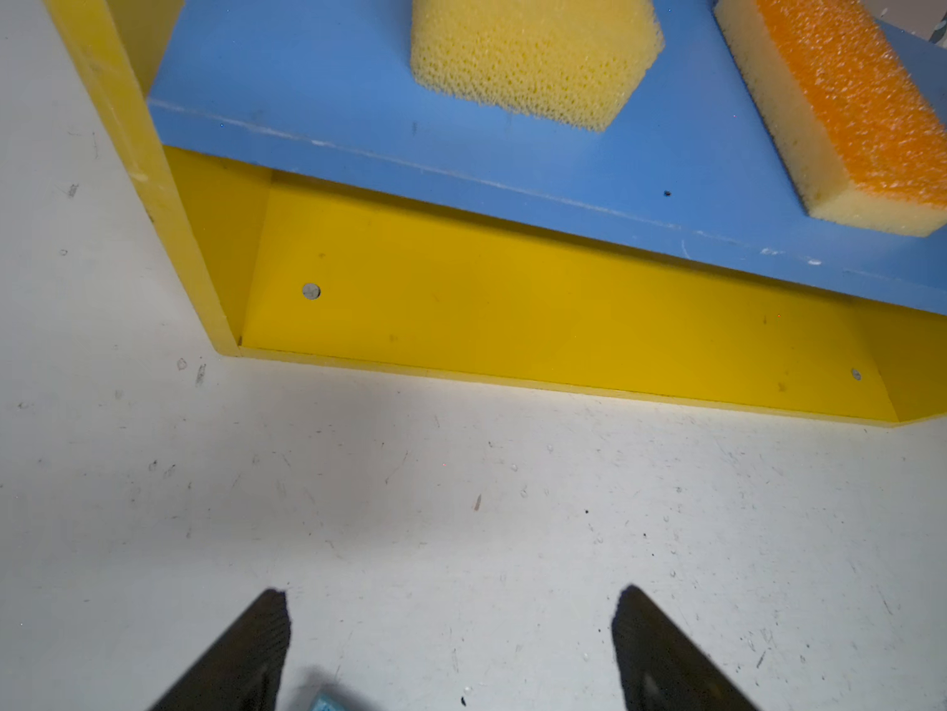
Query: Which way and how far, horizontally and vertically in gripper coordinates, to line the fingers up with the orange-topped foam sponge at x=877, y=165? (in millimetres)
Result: 149 mm right, 80 mm up
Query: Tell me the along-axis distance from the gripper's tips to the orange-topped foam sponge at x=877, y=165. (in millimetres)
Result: 97 mm
